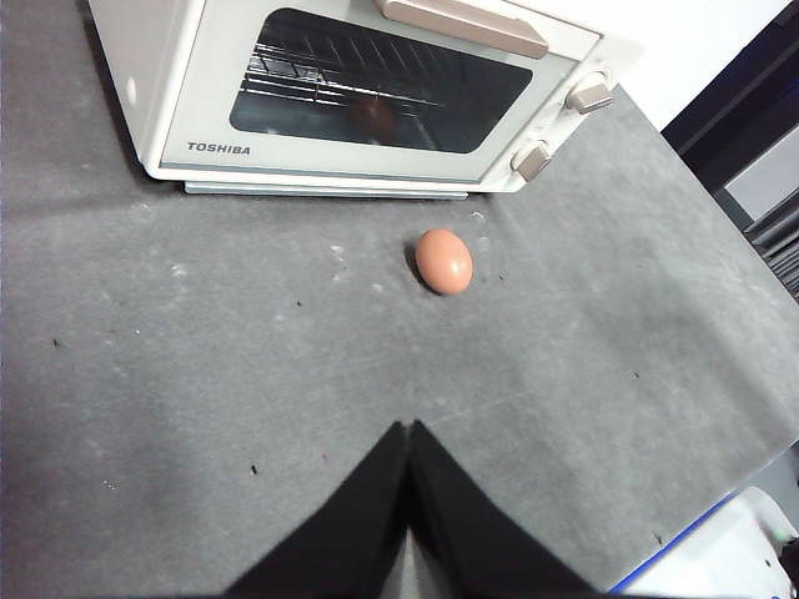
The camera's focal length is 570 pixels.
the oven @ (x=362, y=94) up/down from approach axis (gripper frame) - Up: 6.7 cm.
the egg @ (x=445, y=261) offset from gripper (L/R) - Right: 2.8 cm.
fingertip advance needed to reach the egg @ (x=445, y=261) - 33.6 cm.
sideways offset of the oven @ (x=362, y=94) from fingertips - Left: 3.2 cm.
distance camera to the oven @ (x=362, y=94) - 37.9 cm.
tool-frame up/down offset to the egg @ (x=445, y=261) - Down: 6.0 cm.
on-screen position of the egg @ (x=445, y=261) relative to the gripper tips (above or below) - Above.
